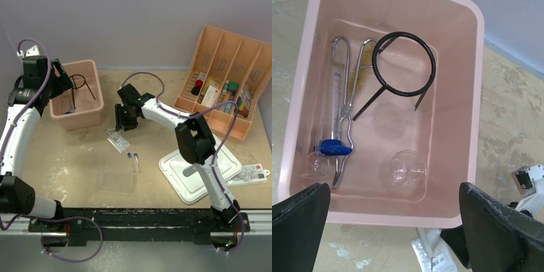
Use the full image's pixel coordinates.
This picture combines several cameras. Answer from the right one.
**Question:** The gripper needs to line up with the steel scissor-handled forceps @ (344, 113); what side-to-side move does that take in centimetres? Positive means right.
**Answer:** -8.9

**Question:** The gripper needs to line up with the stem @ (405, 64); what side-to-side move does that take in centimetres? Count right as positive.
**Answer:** 0.6

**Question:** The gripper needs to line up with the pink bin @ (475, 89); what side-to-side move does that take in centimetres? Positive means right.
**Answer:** 9.3

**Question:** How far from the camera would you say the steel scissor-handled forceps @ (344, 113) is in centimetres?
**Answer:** 39.8

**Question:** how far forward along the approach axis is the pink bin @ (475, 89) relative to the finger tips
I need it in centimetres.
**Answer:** 18.5

